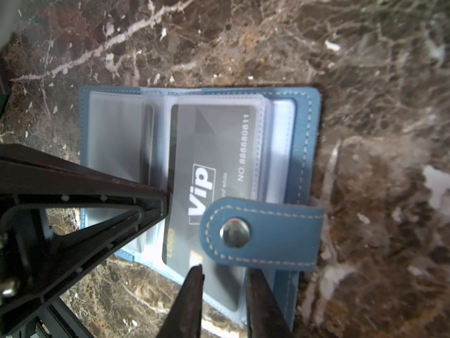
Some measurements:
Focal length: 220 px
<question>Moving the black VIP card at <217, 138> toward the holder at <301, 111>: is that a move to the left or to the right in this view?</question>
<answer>right</answer>
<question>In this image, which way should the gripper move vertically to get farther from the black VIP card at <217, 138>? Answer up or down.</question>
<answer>down</answer>
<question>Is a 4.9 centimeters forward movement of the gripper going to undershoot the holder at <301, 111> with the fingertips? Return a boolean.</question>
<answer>False</answer>
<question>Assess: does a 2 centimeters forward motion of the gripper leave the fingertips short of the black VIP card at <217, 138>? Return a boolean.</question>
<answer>True</answer>
